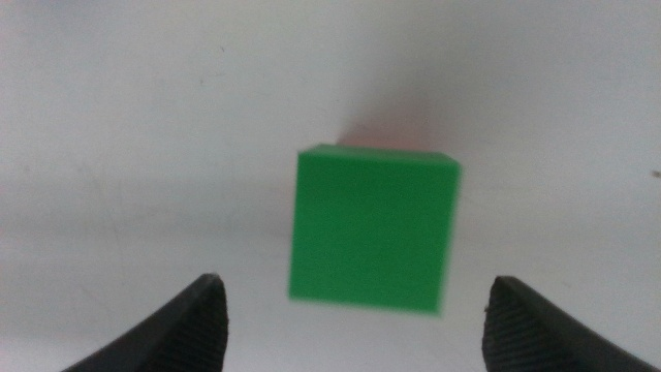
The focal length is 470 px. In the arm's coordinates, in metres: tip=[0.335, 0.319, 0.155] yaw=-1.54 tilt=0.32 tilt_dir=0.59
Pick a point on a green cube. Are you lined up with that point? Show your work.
Green cube: at (373, 227)
Spot straight below the gripper: (370, 272)
Gap right in the picture: about 0.000 m
Gap up in the picture: about 0.015 m
Picture right, in the arm's axes = (cos(yaw), sin(yaw)) = (cos(-1.54), sin(-1.54)) = (0.031, -1.000)
Picture up, in the arm's axes = (-sin(yaw), cos(yaw)) = (1.000, 0.031)
Move = gap right * picture right + gap up * picture up = 0.000 * (0.031, -1.000) + 0.015 * (1.000, 0.031) = (0.015, 0.000) m
Target = tip + move = (0.335, 0.319) + (0.015, 0.000) = (0.350, 0.319) m
Distance to move = sqrt(0.015^2 + 0.000^2) = 0.015 m
Lined up (within 0.02 m)? 0.015 < 0.02, so yes
